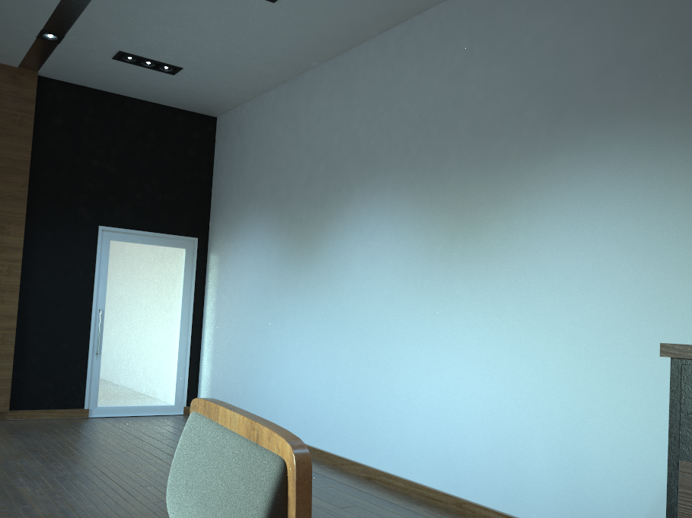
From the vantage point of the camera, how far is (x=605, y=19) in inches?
158

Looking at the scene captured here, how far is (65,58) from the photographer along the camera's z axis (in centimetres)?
679

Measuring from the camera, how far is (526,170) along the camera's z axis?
14.4 ft

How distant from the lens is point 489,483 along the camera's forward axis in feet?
14.3

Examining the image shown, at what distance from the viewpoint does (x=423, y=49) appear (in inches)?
211

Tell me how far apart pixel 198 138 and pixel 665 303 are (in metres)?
6.20

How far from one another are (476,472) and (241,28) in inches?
161

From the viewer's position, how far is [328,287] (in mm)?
6097

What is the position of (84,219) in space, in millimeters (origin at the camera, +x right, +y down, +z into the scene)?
(-2937, -443, 7512)

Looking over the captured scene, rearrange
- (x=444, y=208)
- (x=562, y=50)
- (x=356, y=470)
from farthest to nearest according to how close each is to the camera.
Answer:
(x=356, y=470) > (x=444, y=208) > (x=562, y=50)

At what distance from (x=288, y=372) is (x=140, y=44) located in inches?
134

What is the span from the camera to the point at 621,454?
3.64 m

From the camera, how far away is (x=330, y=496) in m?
4.73

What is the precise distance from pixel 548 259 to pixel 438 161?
129 centimetres

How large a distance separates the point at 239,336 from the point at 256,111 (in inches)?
99.8

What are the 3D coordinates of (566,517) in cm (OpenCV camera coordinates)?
(127, 149, 387)

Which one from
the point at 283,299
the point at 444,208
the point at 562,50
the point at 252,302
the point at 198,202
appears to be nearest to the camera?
the point at 562,50

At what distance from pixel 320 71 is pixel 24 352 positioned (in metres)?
4.27

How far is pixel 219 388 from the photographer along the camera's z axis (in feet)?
25.3

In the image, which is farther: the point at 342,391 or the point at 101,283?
the point at 101,283

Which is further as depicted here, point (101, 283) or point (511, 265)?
point (101, 283)

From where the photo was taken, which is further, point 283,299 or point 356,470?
point 283,299

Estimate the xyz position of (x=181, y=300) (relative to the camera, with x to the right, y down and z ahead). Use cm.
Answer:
(-200, 50, 815)
